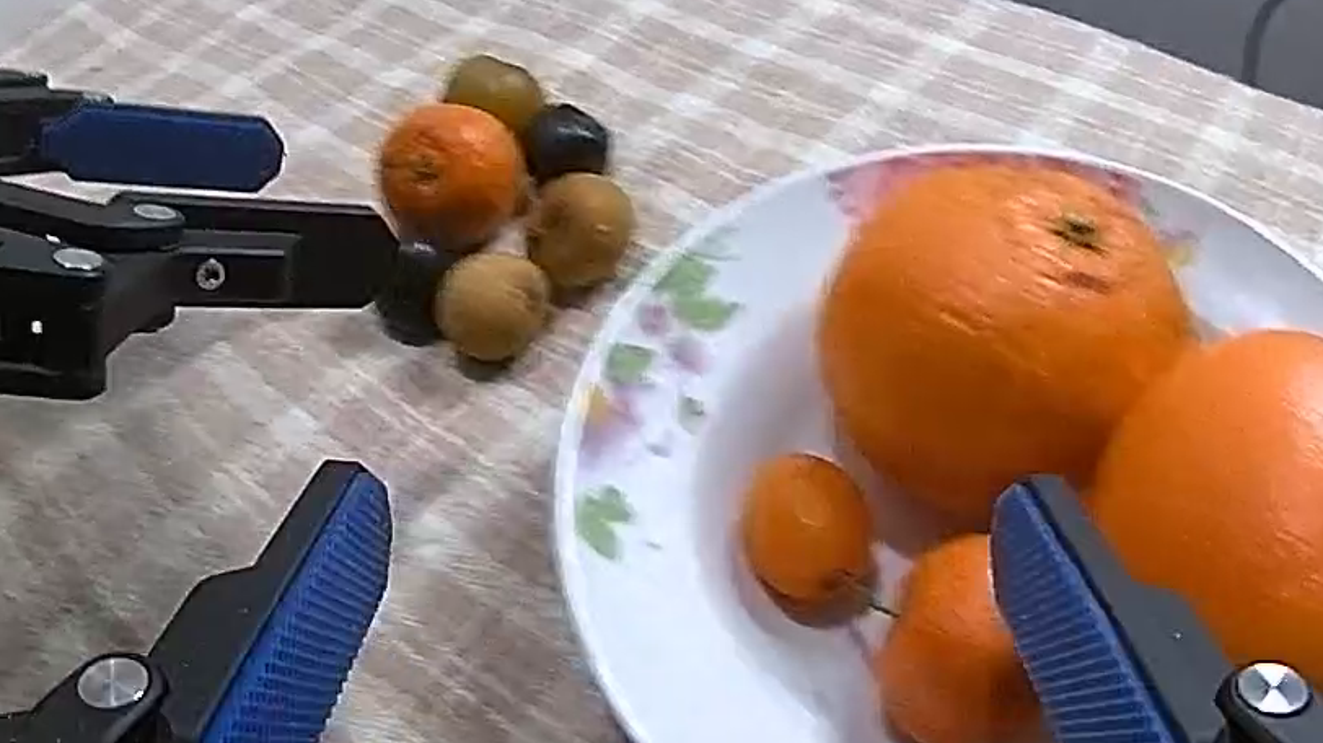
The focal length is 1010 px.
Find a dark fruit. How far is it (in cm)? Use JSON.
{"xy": [579, 219], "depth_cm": 24.3}
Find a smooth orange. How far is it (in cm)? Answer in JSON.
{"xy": [1276, 484], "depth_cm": 11.3}
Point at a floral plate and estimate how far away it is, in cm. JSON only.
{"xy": [751, 712], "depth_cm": 14.9}
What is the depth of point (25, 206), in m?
0.128
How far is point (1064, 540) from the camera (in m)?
0.098
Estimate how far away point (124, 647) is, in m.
0.178
